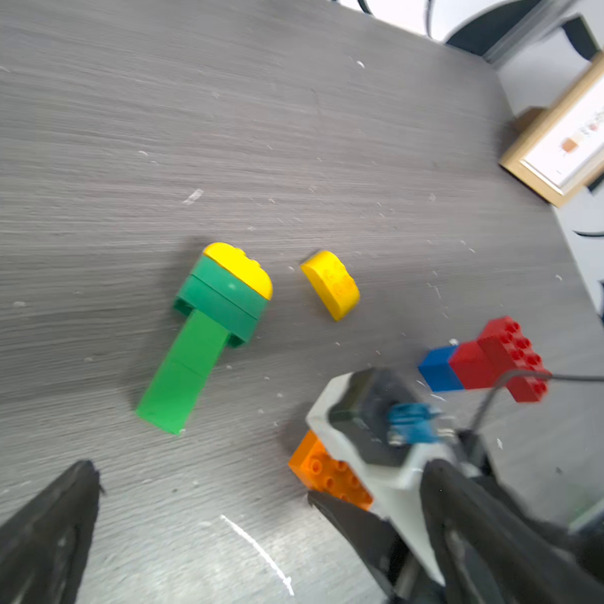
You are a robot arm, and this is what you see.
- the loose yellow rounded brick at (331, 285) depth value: 13 in
